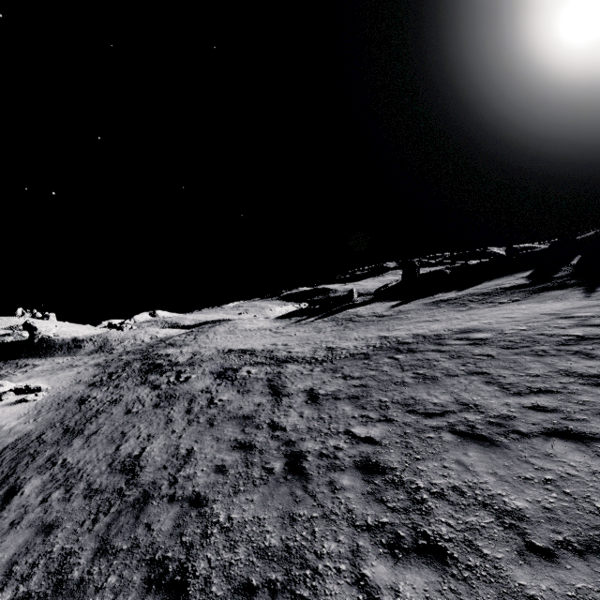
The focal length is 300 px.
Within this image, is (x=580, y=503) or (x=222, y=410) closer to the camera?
(x=580, y=503)

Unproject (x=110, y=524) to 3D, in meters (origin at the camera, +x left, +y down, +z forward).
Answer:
(4.54, 5.37, 7.18)

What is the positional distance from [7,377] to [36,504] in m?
35.8

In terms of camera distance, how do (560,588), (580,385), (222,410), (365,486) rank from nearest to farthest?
(560,588) → (365,486) → (580,385) → (222,410)

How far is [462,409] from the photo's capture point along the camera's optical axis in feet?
26.3

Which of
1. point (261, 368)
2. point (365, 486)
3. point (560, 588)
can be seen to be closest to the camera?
point (560, 588)

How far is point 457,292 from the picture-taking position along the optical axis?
35.2 metres

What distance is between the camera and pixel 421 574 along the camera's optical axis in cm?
411

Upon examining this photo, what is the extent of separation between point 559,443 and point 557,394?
2.33 metres

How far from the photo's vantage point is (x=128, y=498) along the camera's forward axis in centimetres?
808

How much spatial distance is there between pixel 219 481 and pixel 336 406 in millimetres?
4362

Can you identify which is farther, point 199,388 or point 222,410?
point 199,388

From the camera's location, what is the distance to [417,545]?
454cm

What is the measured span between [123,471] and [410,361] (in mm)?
11464

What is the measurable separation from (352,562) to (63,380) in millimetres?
28885

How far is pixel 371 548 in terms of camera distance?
4680 mm

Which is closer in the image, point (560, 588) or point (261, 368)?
point (560, 588)

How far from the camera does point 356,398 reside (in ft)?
34.6

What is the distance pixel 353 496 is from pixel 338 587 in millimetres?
1748

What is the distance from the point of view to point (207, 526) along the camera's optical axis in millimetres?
6176

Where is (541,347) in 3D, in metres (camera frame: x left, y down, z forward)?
(-8.85, 1.74, 11.00)

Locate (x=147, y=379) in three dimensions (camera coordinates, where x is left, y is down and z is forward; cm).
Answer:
(1049, 545, 2066)

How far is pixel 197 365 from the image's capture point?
72.9ft
